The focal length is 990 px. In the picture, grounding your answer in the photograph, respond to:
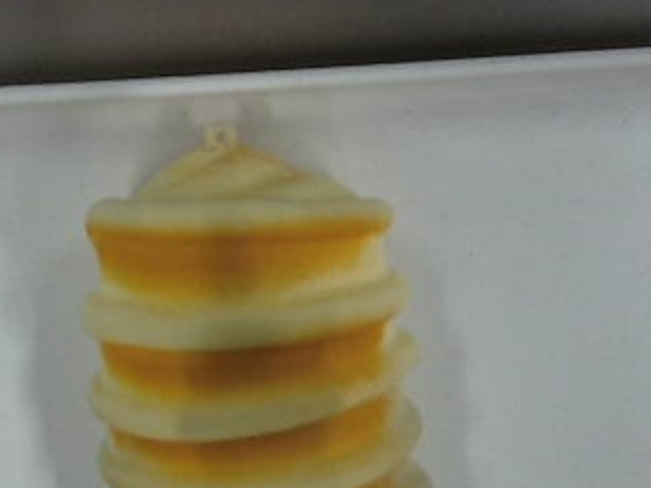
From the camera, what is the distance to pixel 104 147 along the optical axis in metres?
0.200

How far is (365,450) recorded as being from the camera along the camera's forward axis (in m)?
0.187

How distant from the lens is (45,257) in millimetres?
205

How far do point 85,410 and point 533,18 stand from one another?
0.127 meters

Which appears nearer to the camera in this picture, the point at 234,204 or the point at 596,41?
the point at 234,204

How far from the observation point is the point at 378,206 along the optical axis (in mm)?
187

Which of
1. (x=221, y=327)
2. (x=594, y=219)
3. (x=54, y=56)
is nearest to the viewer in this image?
(x=221, y=327)

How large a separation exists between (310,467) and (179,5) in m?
0.094

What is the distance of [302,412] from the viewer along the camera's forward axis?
177 mm

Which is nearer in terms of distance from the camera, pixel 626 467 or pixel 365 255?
pixel 365 255

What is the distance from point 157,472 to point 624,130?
11.9cm

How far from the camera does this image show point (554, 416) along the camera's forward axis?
0.232 meters

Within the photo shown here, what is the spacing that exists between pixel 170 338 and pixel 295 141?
5.4 cm

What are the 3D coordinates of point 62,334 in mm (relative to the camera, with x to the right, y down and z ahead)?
(-57, 20, 211)

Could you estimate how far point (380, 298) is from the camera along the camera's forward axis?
18.3 cm

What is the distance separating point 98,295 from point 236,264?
0.098 ft

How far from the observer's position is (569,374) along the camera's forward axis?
0.753ft

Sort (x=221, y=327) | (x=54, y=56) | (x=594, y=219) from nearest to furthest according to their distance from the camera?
1. (x=221, y=327)
2. (x=54, y=56)
3. (x=594, y=219)

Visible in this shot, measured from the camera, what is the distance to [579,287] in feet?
0.733

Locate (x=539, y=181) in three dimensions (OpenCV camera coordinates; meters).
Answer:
(0.045, -0.013, 0.215)

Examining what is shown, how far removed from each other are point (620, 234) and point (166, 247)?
0.341 feet

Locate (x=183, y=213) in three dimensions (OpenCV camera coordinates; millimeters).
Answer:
(-25, -5, 171)
